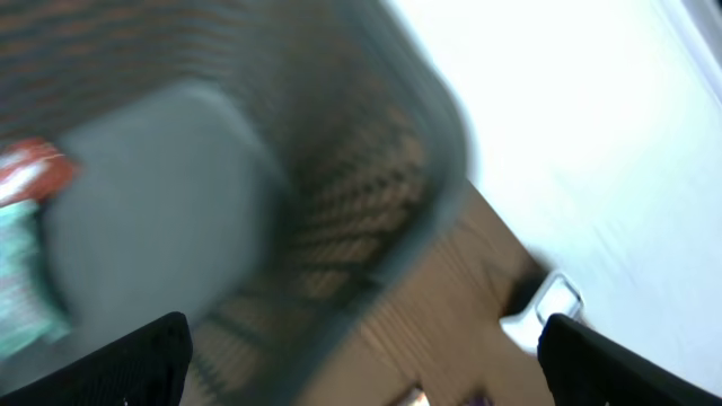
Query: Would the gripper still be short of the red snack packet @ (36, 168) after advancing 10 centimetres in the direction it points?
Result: Yes.
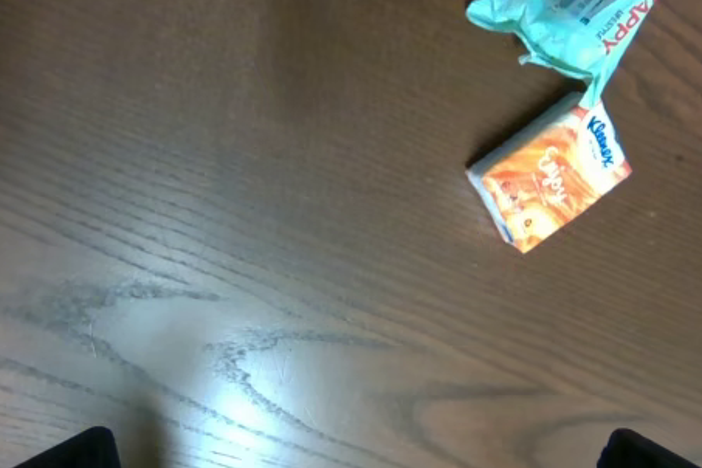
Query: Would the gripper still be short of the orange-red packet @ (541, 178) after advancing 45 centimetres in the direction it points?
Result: No.
